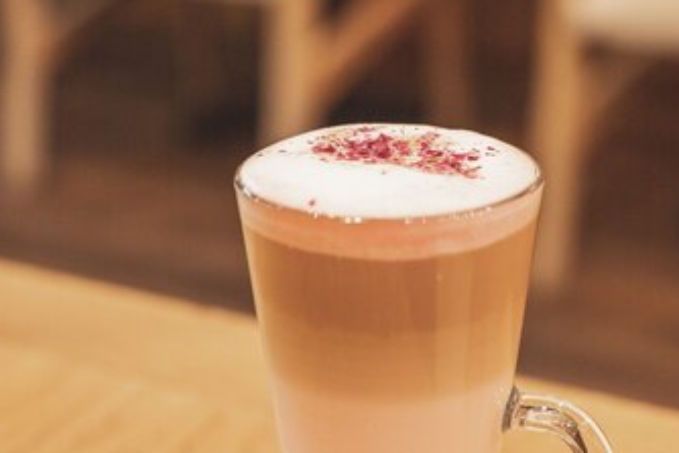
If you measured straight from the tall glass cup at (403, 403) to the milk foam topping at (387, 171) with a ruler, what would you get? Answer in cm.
6.4 centimeters.

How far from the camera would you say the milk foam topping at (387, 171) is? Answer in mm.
672 millimeters.

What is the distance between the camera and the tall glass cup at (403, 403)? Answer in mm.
685 millimeters.

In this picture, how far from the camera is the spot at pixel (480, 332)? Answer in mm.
684 millimeters.

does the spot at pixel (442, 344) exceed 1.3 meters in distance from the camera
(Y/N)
N.

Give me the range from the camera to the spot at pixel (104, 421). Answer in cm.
90.7 centimeters.

